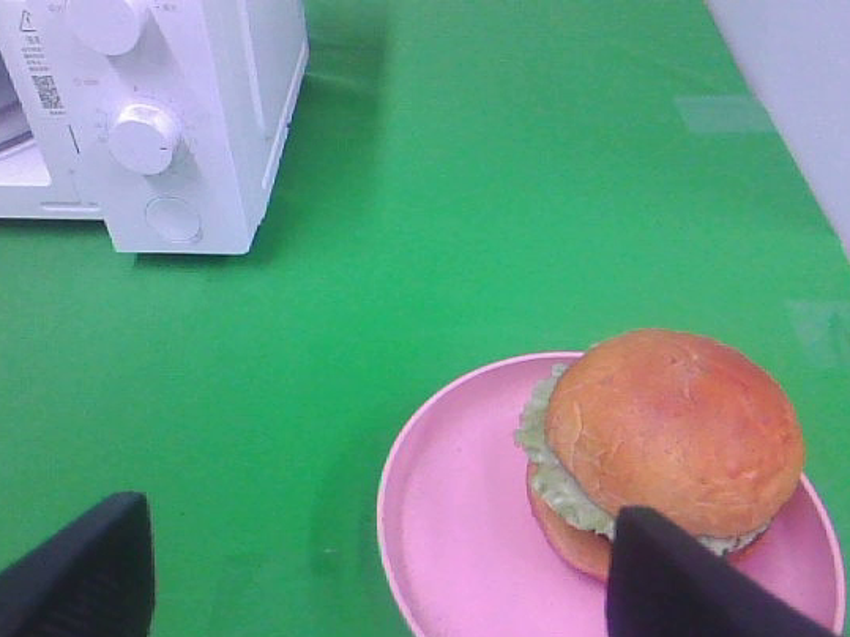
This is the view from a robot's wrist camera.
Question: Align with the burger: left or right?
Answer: right

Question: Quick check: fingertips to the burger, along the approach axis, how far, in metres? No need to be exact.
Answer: 0.19 metres

